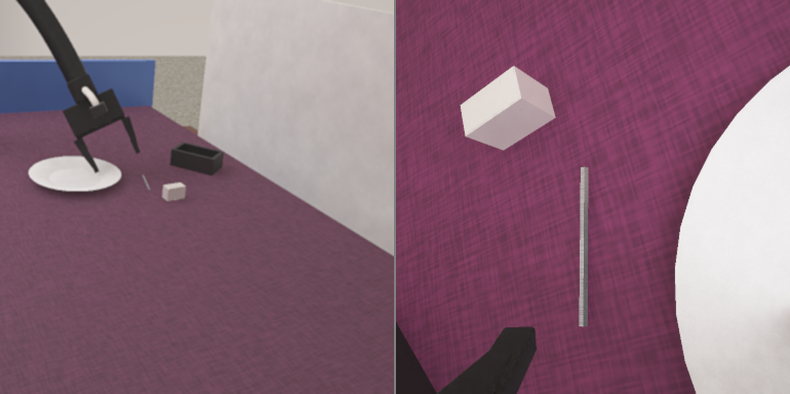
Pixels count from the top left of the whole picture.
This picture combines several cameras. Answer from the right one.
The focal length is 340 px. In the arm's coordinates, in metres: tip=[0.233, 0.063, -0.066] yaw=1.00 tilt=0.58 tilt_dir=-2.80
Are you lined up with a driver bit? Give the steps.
Driver bit: at (584, 246)
Spot straight below the gripper: (690, 324)
Error right in the image ≈ -0.058 m
Error up in the image ≈ 0.033 m
Image right, in the arm's axes = (cos(yaw), sin(yaw)) = (cos(1.00), sin(1.00)) = (0.540, 0.841)
Image up, in the arm's axes = (-sin(yaw), cos(yaw)) = (-0.841, 0.540)
Move = error right × image right + error up × image up = -0.058 × (0.540, 0.841) + 0.033 × (-0.841, 0.540) = (-0.059, -0.031) m
Target = tip + move = (0.233, 0.063) + (-0.059, -0.031) = (0.174, 0.032) m
Distance to move = √((-0.059)² + (-0.031)²) = 0.067 m
Lined up (within 0.02 m)? 0.067 ≥ 0.02, so no
